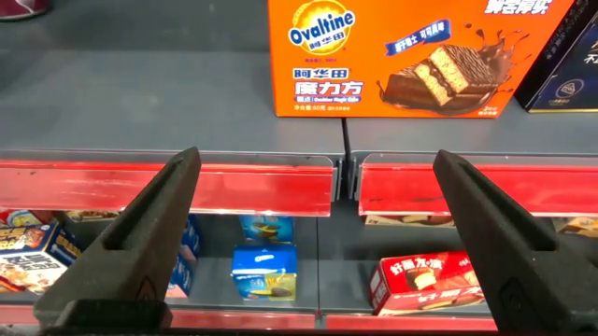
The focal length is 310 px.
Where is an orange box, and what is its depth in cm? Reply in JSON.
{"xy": [397, 56], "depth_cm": 19.6}
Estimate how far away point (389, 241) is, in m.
0.61
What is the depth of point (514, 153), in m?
0.21
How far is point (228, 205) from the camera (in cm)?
22.4
